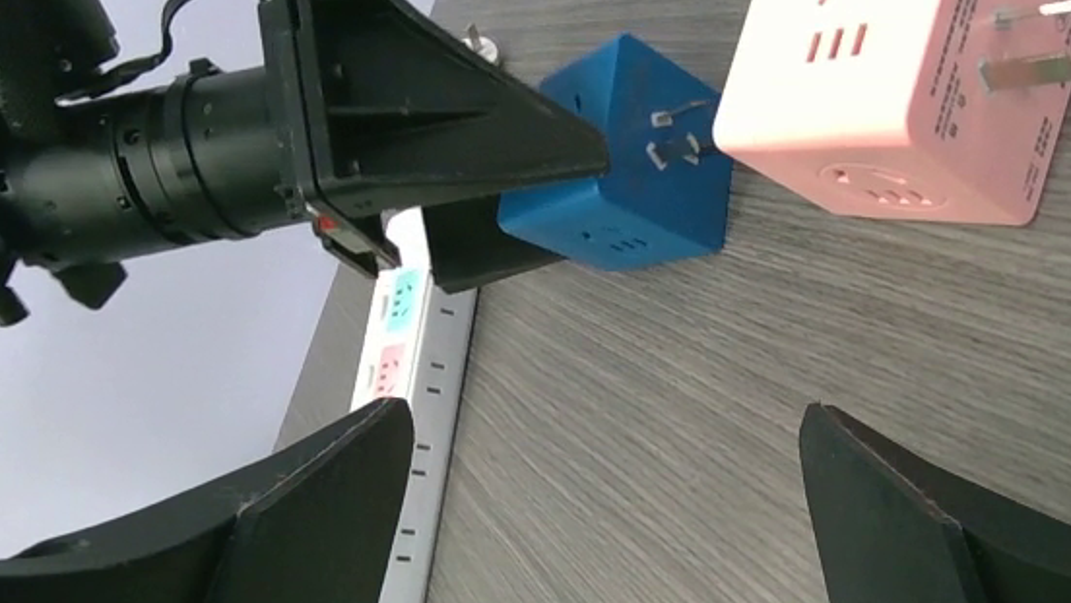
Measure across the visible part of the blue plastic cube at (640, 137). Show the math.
Physical size ≈ 8.3 cm
Endpoints: (597, 266), (667, 60)
Apparent size = √((667 - 597)² + (266 - 60)²) = 218 px
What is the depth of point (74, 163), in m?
0.244
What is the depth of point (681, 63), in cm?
31.7
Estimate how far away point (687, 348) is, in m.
0.271
